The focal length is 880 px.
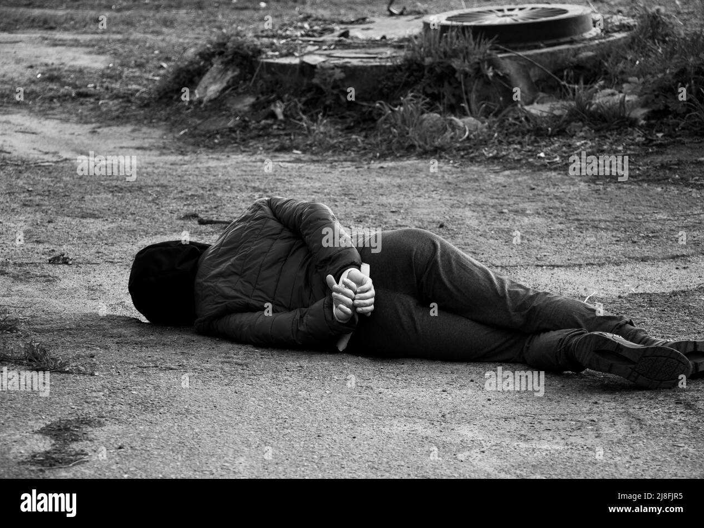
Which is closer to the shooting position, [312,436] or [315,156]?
[312,436]

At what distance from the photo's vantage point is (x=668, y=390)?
3.04 meters

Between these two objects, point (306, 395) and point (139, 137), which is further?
point (139, 137)

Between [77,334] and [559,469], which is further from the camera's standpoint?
[77,334]

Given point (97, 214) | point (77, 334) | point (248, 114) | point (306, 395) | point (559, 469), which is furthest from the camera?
point (248, 114)

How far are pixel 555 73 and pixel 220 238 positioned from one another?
5364 millimetres

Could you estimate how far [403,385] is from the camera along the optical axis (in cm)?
324

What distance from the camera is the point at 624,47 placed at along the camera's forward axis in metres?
8.33

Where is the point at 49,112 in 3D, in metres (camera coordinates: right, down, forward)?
(-3.16, -1.58, 9.16)

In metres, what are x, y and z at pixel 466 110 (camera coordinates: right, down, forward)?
(1.02, -1.37, 7.81)

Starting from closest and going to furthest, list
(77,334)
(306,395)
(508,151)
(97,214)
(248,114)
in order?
(306,395) < (77,334) < (97,214) < (508,151) < (248,114)

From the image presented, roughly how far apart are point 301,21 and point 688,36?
494cm

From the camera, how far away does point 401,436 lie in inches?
109

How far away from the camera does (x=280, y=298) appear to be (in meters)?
3.53

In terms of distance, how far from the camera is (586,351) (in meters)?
3.08

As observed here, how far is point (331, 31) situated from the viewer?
9937mm

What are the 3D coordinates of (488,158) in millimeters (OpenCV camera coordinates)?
(1104, -851, 7094)

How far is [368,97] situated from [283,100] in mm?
875

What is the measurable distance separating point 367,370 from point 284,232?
684mm

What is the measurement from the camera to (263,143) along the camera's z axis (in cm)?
798

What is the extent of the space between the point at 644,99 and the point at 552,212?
2.05m

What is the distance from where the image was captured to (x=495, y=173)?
6.74m
